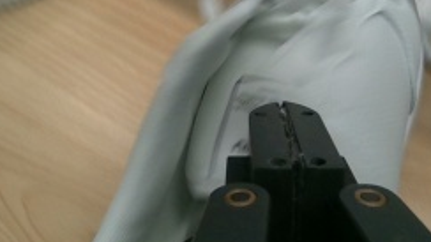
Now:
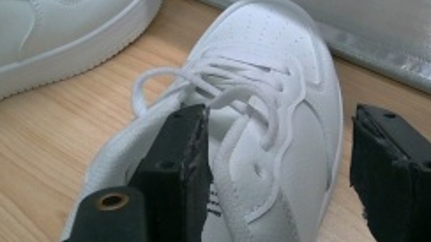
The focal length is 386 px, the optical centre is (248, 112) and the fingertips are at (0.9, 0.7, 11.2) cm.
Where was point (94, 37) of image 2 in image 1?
out of view
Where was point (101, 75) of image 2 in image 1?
[38, 10]
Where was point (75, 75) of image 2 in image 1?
[5, 8]
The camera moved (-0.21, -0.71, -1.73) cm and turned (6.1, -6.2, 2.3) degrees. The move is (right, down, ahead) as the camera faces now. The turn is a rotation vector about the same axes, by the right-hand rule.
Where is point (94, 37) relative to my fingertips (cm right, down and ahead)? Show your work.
In image 1: out of view, so can't triangulate
Estimated depth: about 28.2 cm
Right of the camera = (x - centre x) * depth / focal length = (94 - 248) * 28.2 / 386 = -11.3 cm
Down from the camera = (y - centre y) * depth / focal length = (37 - 112) * 28.2 / 386 = -5.5 cm
From the fingertips = (right, down, depth) - fingertips = (-11.3, -5.5, 28.2) - (0.9, 0.7, 11.2) = (-12.2, -6.2, 17.0) cm
Between the fingers? no
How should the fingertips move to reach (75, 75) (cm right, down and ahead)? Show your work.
In image 1: (5, 8)
Lens distortion: small
With the camera's turn undone = (5, 8) rotated by (-6.1, 6.2, -2.3) degrees = (61, 64)
Parallax in x = 61 - 75 = -14 px
Pixels from centre = 61 - 248 = -187 px
Depth = (focal length * move right - pixels from centre * move ahead) / parallax = (386 * (-0.21) - (-187) * (-1.73)) / (-14) = (-81.06 - 323.51) / (-14) = -404.57 / (-14) = 28.9 cm
Right of the camera: about -13.1 cm
Down from the camera: about -2.8 cm
From the fingertips = (right, down, depth) - fingertips = (-13.1, -2.8, 28.9) - (0.9, 0.7, 11.2) = (-14.0, -3.5, 17.7) cm
Between the fingers? no
